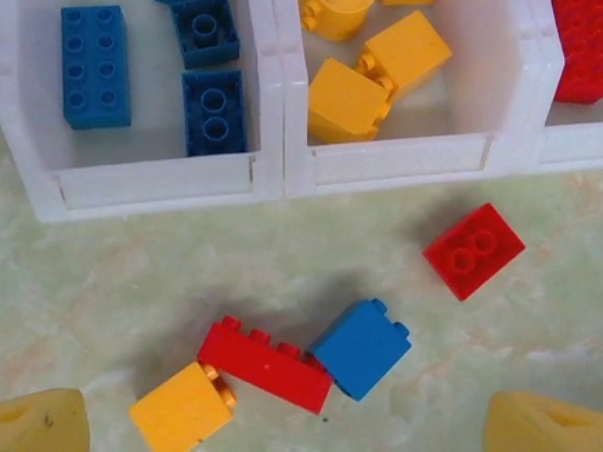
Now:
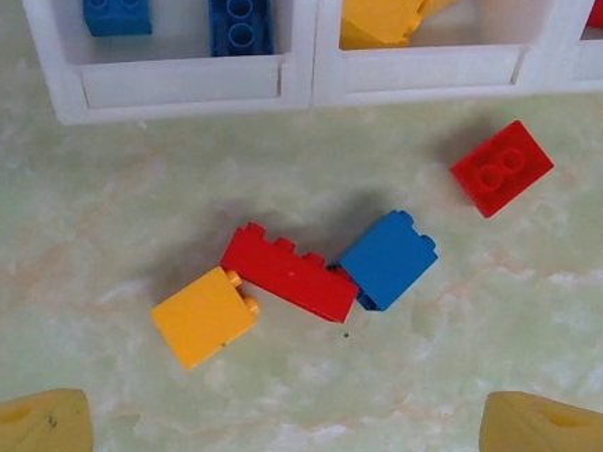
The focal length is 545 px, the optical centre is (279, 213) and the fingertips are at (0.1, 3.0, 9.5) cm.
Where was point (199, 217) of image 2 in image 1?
[179, 305]
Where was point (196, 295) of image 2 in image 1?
[173, 392]
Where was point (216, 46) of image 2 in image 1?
[191, 140]
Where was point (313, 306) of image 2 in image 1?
[289, 396]
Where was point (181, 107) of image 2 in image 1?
[157, 204]
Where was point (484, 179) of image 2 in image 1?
[457, 262]
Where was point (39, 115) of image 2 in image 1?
[22, 209]
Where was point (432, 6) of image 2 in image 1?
[401, 92]
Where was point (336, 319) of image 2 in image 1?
[312, 409]
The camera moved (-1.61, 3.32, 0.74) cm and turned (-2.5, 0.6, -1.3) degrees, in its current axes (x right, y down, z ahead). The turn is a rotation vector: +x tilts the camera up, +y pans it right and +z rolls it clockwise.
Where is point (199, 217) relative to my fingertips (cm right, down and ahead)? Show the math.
Match in image 1: (179, 305)
Lens distortion: small
Corrected for the turn = (179, 305) rotated by (2.5, -0.6, 1.3) degrees = (172, 279)
Shift in y = 279 − 217 = 62 px
Pixels from centre = 279 − 213 = 66 px
Depth = (focal length × move down − pixels from centre × move ahead) ÷ shift = (545 × 3.32 − 66 × 0.74) ÷ 62 = (1809.4 − 48.84) ÷ 62 = 1760.56 ÷ 62 = 28.4 cm
Right of the camera = (x − centre x) × depth ÷ focal length = (199 − 279) × 28.4 ÷ 545 = -4.2 cm
Down from the camera = (y − centre y) × depth ÷ focal length = (217 − 213) × 28.4 ÷ 545 = 0.2 cm
From the fingertips = (right, down, depth) − fingertips = (-4.2, 0.2, 28.4) − (0.1, 3.0, 9.5) = (-4.3, -2.8, 18.9) cm
If I closed now, would that point be between the fingertips? no
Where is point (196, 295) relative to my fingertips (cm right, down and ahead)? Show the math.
Match in image 1: (173, 392)
Lens distortion: small
Corrected for the turn = (173, 392) rotated by (2.5, -0.6, 1.3) degrees = (165, 364)
Shift in y = 364 − 295 = 69 px
Pixels from centre = 364 − 213 = 151 px
Depth = (focal length × move down − pixels from centre × move ahead) ÷ shift = (545 × 3.32 − 151 × 0.74) ÷ 69 = (1809.4 − 111.74) ÷ 69 = 1697.66 ÷ 69 = 24.6 cm
Right of the camera = (x − centre x) × depth ÷ focal length = (196 − 279) × 24.6 ÷ 545 = -3.7 cm
Down from the camera = (y − centre y) × depth ÷ focal length = (295 − 213) × 24.6 ÷ 545 = 3.7 cm
From the fingertips = (right, down, depth) − fingertips = (-3.7, 3.7, 24.6) − (0.1, 3.0, 9.5) = (-3.8, 0.7, 15.1) cm
If I closed now, would that point be between the fingertips? no
